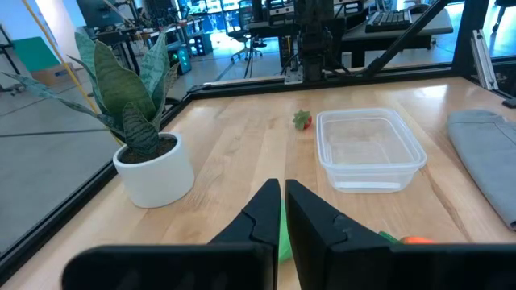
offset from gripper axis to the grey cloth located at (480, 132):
32.3 cm to the right and 5.6 cm down
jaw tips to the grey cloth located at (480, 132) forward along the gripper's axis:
27.9 cm
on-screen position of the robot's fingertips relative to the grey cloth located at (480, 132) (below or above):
below
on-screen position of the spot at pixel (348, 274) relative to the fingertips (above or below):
below
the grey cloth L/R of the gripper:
right
